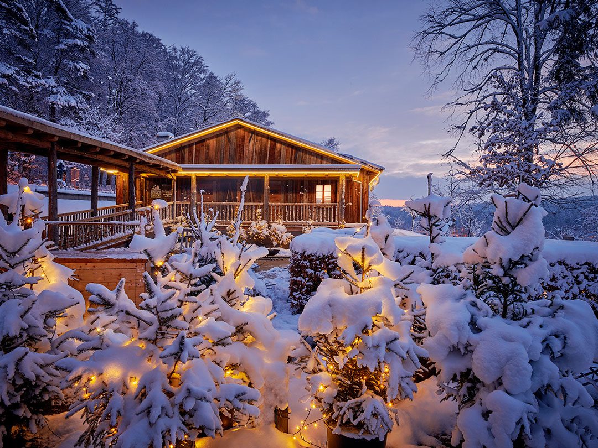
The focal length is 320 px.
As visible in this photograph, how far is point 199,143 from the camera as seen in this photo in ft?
58.9

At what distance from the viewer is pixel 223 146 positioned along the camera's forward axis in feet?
58.5

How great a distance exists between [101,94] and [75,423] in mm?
30298

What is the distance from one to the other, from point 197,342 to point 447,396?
2136 mm

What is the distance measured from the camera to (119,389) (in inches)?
86.7

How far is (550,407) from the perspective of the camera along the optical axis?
2377 millimetres

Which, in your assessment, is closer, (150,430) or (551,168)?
(150,430)

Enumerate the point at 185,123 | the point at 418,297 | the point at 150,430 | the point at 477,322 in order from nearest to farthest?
the point at 150,430
the point at 477,322
the point at 418,297
the point at 185,123

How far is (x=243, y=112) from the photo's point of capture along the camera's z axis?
36.6 m

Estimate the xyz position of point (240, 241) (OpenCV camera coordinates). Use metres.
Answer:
(-2.79, 0.82, 15.33)

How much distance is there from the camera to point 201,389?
221cm

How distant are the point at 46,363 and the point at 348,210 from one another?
17133 millimetres

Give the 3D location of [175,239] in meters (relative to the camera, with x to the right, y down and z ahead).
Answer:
(-1.10, 0.14, 2.89)

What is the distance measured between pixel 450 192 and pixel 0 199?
16400mm

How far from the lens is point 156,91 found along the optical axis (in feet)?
102

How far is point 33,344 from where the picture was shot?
9.95 feet

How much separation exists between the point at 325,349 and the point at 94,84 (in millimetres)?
30271

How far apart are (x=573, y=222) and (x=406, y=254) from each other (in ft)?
127

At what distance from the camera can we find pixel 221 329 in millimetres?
2548

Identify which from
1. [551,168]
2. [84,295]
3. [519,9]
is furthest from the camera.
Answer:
[519,9]

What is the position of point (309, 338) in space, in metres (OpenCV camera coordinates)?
(0.15, 1.61, 4.59)

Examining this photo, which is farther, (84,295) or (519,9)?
(519,9)

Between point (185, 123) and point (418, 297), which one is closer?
point (418, 297)
